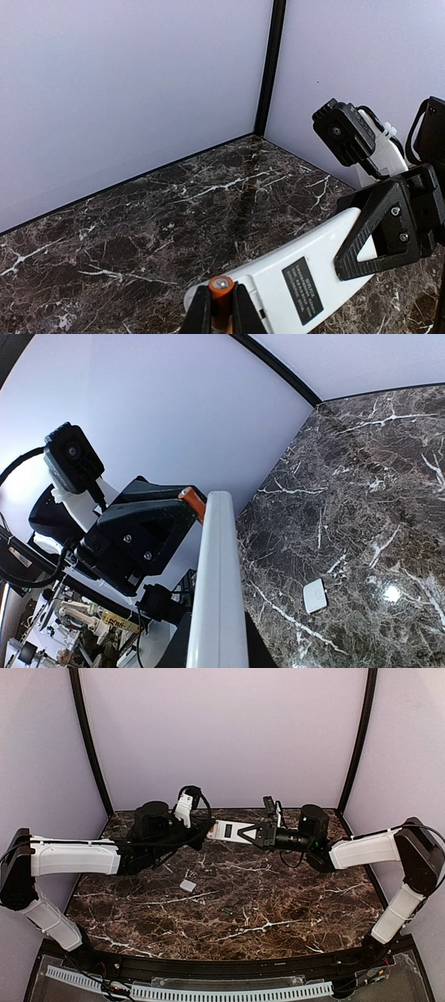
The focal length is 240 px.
the spot at 219,248 camera range: 40.9 cm
measured distance the spot at 219,248 to the spot at 368,148: 31.7 cm
the spot at 376,130 depth (from camera): 16.5 cm
the black sticker at pixel 303,290 range from camera: 11.1 cm
the orange battery at pixel 221,289 distance from viewpoint: 8.4 cm
estimated depth of the spot at 115,136: 50.1 cm
